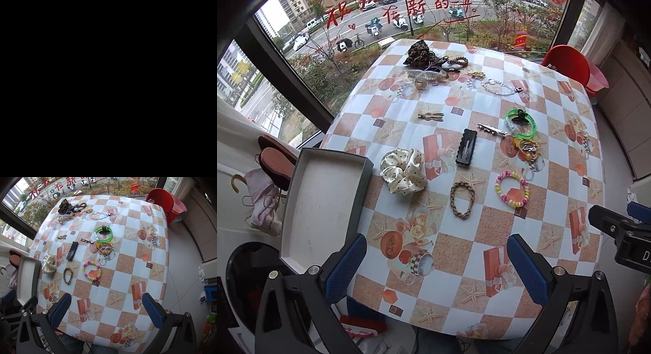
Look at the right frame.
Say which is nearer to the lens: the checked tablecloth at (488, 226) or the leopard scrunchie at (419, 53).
The checked tablecloth is nearer.
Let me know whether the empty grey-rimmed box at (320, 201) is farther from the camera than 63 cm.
No
